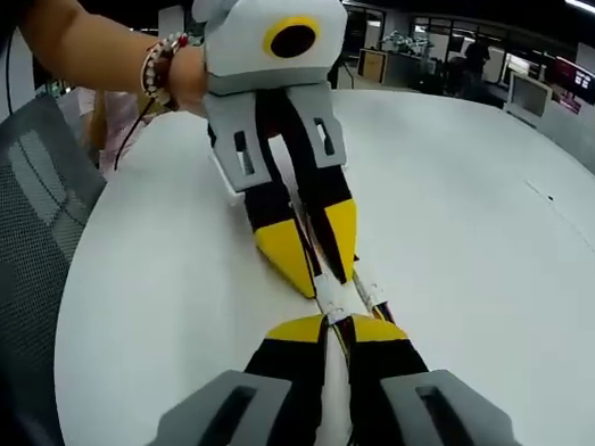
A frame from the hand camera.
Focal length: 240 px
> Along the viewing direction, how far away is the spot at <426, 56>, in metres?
3.700
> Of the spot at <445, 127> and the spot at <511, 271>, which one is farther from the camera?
spot at <445, 127>
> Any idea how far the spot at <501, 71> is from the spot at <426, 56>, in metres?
1.725
